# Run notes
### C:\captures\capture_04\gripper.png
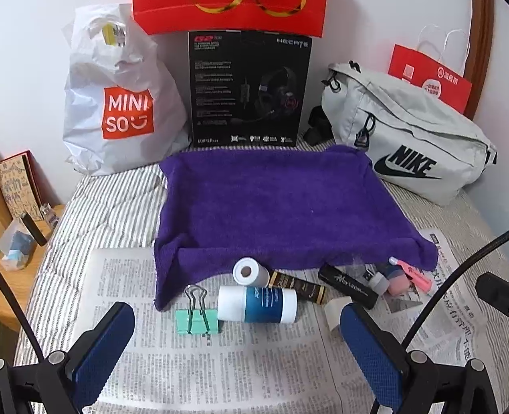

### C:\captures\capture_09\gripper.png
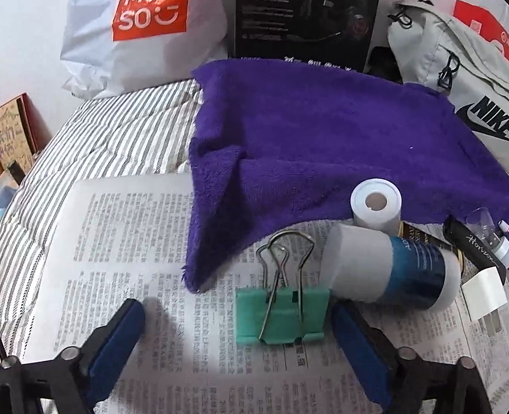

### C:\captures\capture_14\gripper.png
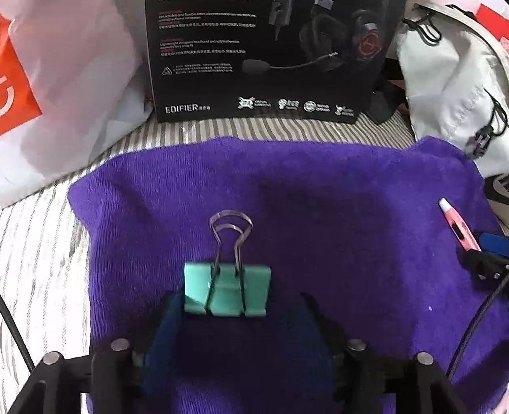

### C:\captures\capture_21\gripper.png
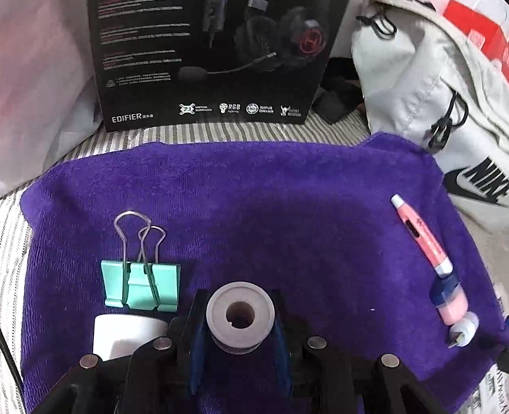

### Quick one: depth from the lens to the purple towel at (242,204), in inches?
~6.6 inches

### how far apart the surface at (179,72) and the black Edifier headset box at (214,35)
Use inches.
~1.7 inches

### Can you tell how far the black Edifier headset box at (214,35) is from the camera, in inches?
~6.3 inches

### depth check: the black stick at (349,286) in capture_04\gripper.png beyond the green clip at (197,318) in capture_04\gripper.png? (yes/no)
yes

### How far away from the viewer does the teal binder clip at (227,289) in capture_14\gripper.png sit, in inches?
~4.4 inches

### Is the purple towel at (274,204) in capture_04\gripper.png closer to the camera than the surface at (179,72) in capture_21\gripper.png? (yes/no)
no

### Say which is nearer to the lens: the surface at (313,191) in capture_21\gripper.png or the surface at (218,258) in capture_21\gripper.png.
the surface at (218,258) in capture_21\gripper.png

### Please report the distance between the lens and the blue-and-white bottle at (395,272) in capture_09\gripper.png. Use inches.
~3.6 inches

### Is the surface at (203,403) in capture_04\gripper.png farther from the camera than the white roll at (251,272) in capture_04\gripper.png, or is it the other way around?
the white roll at (251,272) in capture_04\gripper.png

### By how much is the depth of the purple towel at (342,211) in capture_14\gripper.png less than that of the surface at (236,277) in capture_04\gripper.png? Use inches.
3.0 inches

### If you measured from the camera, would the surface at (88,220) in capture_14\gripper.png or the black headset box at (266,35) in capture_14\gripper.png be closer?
the surface at (88,220) in capture_14\gripper.png

